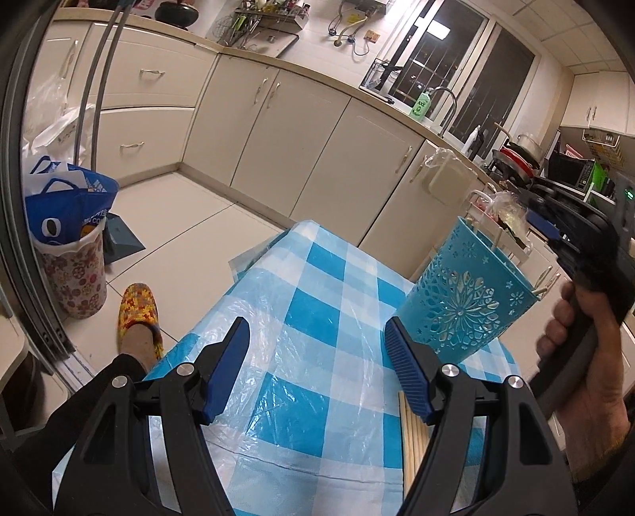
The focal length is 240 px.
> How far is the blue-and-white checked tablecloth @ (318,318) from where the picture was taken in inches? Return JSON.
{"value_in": 9.7}
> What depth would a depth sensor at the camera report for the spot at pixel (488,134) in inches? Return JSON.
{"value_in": 50.5}
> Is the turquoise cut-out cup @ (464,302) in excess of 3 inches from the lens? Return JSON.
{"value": true}
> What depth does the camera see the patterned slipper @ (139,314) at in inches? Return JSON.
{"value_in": 17.3}
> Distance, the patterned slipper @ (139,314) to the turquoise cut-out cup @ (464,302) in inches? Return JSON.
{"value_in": 23.5}
